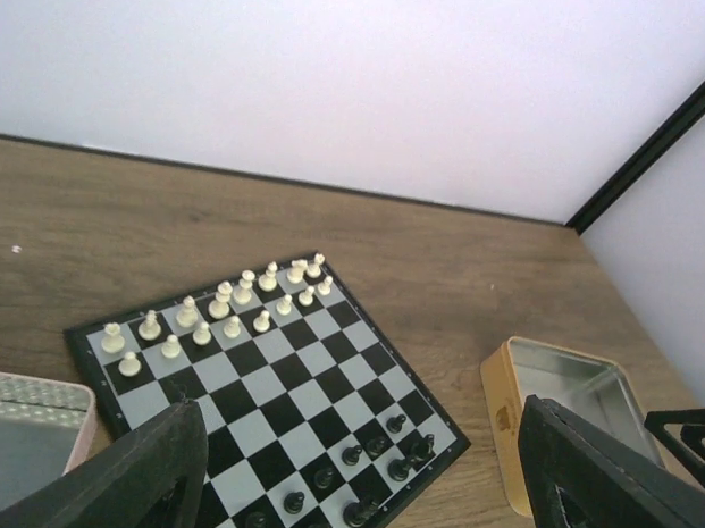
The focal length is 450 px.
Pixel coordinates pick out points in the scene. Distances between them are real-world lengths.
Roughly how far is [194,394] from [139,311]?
98 millimetres

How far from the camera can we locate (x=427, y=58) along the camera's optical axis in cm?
58.9

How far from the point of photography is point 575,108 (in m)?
0.711

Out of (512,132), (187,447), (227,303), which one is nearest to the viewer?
(187,447)

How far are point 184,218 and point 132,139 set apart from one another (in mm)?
147

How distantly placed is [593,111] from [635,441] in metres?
0.511

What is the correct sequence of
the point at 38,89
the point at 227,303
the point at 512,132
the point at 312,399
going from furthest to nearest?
the point at 512,132, the point at 38,89, the point at 227,303, the point at 312,399

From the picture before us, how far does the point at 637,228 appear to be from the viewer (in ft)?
2.729

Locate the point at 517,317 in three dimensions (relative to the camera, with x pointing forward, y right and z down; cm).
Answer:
(64.2, 24.0, 7.8)

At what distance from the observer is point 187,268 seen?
491mm

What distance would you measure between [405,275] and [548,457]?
0.537 metres

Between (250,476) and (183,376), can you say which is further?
(183,376)

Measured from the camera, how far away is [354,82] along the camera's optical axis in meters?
0.594

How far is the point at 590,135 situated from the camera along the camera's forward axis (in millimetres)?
764

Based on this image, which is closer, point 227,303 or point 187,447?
point 187,447

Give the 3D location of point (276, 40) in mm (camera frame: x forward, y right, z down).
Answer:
(529, -91, -266)

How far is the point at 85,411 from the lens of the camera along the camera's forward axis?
35.0cm

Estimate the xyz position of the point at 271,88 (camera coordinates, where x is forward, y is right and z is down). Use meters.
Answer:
(0.574, -0.104, -0.227)

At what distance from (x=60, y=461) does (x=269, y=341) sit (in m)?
0.191

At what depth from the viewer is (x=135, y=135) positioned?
1.906 feet

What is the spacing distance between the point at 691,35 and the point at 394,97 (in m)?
0.464

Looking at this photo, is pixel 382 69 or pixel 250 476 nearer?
pixel 250 476

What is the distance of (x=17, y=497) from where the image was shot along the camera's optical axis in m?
0.310
